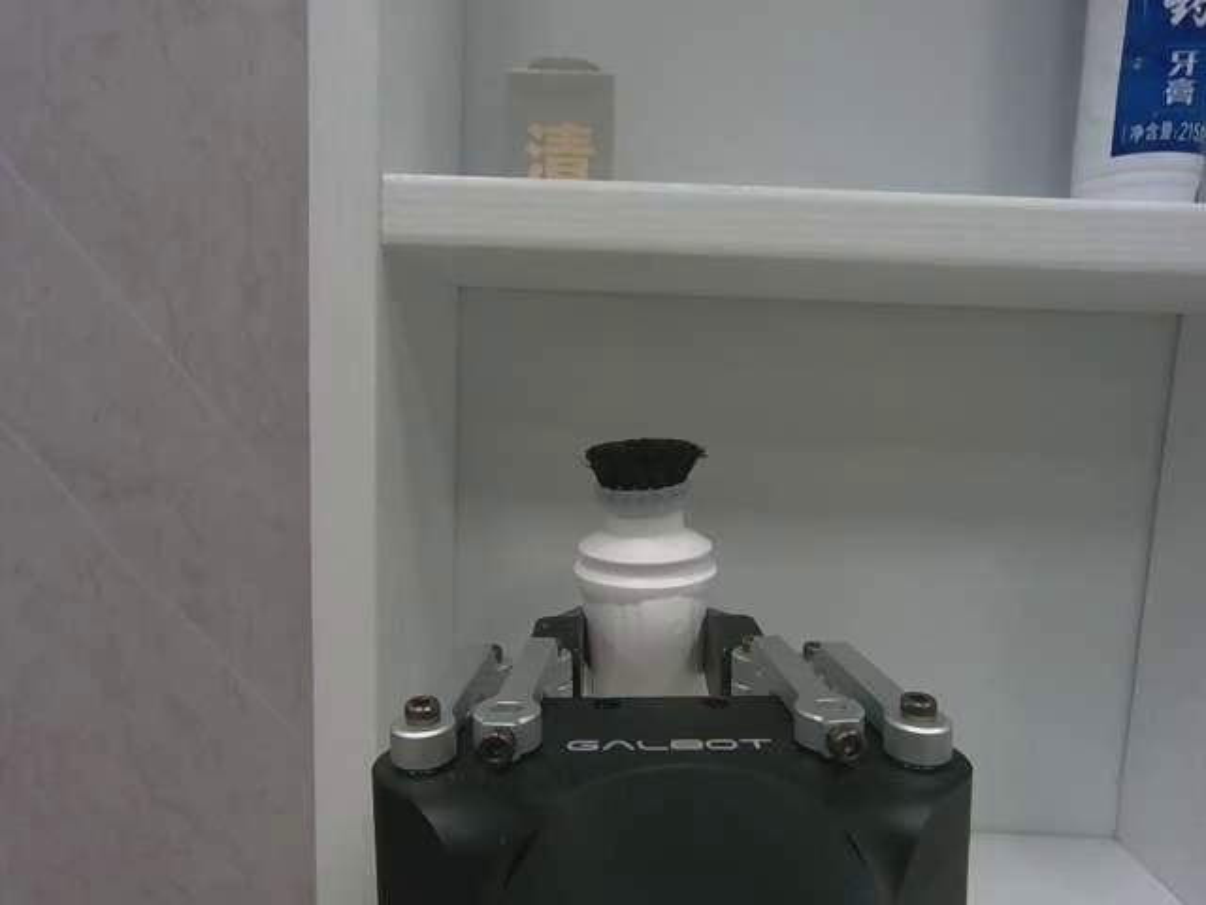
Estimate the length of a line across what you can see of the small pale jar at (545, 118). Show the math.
True size ~ 3.0 cm
Edges: (509, 118), (613, 118)
Size in pixels = 613 - 509 = 104 px
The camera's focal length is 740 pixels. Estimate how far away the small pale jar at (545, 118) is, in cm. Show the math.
Distance from the camera = focal length * true size / size in pixels = 740 * 3.0 / 104 = 21.3 cm
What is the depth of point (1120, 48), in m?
0.222
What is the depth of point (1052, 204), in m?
0.178
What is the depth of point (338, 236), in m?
0.182
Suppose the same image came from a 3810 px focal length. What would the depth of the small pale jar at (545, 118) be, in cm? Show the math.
Distance from the camera = focal length * true size / size in pixels = 3810 * 3.0 / 104 = 109.9 cm
